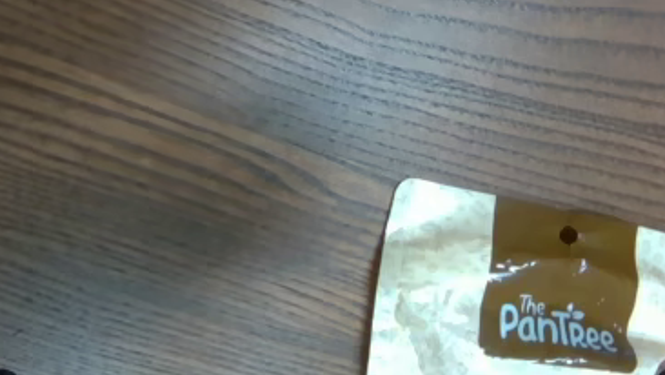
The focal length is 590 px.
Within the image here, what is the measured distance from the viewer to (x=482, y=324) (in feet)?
0.833

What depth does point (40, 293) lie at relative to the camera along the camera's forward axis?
0.739 feet

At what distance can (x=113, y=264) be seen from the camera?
0.228 meters

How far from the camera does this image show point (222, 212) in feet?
0.761

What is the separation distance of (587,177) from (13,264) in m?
0.238

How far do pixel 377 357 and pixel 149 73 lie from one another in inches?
5.84

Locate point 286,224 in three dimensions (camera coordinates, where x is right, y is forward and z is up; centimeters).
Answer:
(-1.9, 23.8, -1.5)

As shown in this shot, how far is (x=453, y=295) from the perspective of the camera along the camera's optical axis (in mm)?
247

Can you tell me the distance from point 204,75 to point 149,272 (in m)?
0.080

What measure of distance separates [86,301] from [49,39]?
0.100 metres

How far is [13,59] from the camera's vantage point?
206 mm

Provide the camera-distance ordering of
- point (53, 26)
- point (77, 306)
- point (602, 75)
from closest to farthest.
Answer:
1. point (53, 26)
2. point (77, 306)
3. point (602, 75)

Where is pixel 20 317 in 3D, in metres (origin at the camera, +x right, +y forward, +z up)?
(-0.121, 0.226, -0.051)

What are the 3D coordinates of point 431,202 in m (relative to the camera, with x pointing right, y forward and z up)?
(0.041, 0.246, -0.007)

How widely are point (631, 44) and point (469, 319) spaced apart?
0.439 feet

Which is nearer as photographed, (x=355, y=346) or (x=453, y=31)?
(x=453, y=31)

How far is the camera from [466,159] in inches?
9.70

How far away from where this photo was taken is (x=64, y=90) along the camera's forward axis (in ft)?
0.694

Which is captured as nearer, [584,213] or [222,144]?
[222,144]

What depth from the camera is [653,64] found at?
0.253m

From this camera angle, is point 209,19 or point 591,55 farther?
point 591,55

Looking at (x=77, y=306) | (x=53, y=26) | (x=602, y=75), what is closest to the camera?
(x=53, y=26)

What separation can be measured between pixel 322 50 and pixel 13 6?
0.360ft
